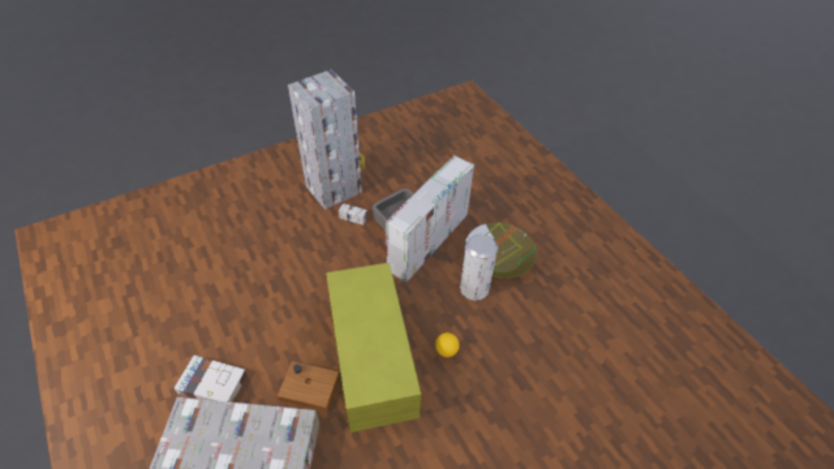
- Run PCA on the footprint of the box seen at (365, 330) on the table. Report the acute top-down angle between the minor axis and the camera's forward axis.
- Roughly 77°
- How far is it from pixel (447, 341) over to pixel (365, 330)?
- Roughly 144 millimeters
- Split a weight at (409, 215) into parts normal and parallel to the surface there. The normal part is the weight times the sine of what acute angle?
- Roughly 90°
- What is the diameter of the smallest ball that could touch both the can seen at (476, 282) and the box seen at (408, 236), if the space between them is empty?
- Roughly 86 millimeters
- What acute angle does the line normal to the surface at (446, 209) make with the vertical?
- Roughly 90°
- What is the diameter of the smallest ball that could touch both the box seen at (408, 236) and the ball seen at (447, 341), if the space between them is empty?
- Roughly 140 millimeters
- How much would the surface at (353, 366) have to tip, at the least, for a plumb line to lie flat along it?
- Roughly 90°
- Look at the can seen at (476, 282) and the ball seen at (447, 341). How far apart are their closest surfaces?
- Roughly 94 millimeters
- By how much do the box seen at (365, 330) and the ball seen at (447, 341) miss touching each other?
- Roughly 53 millimeters
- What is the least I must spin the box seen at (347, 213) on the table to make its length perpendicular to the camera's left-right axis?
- Roughly 72°
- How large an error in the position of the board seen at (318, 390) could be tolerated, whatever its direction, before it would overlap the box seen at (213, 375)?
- Roughly 68 millimeters
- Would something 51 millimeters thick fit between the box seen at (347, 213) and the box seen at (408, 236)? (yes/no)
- Yes
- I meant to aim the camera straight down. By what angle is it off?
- Roughly 41°
